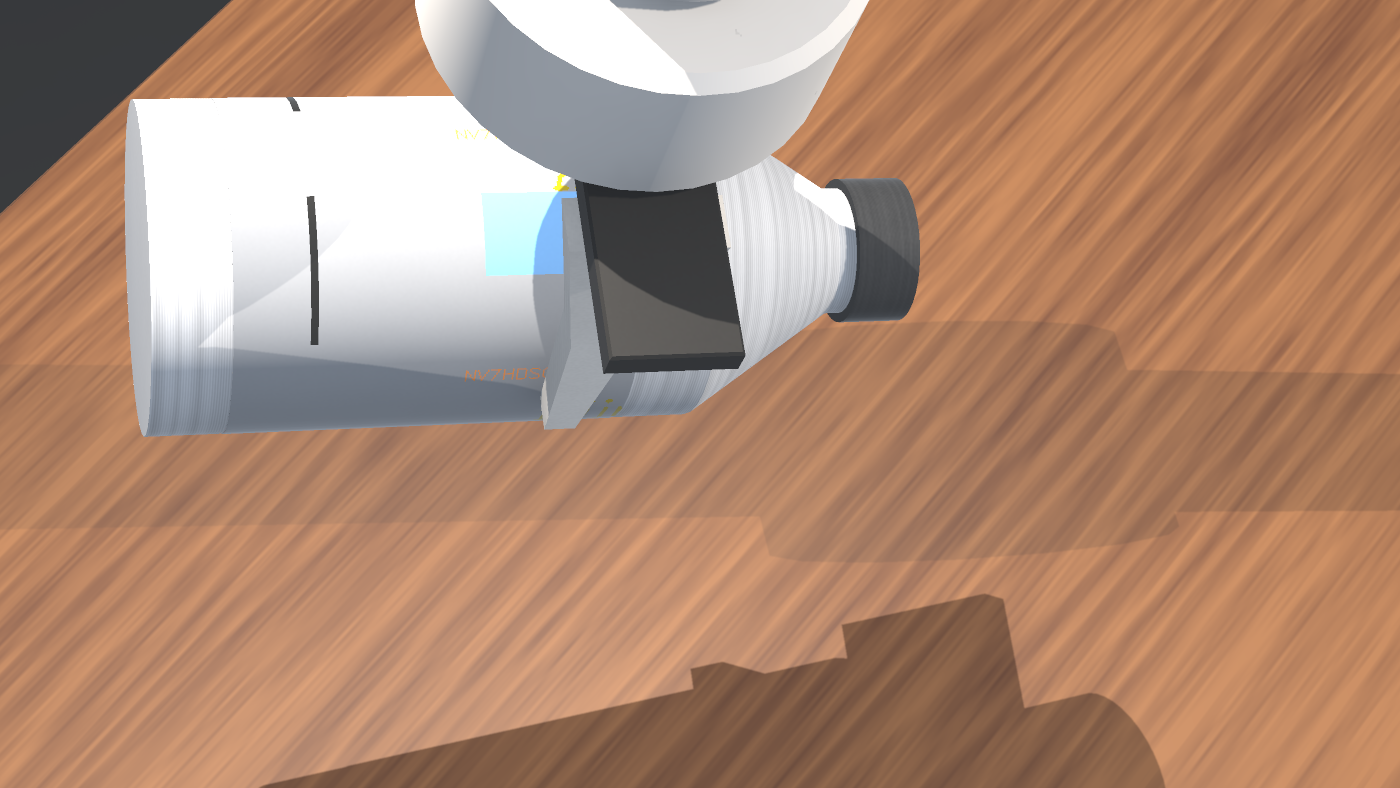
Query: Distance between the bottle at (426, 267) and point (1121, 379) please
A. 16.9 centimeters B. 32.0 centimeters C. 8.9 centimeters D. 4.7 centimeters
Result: B
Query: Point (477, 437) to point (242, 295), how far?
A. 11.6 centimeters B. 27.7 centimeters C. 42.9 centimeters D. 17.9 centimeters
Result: B
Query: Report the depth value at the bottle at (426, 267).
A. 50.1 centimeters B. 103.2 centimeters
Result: A
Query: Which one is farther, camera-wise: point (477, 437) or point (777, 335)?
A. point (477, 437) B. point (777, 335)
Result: A
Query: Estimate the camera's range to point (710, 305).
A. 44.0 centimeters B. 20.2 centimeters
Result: A
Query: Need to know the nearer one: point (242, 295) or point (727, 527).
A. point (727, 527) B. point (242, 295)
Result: B
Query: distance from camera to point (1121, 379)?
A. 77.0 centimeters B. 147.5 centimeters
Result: A
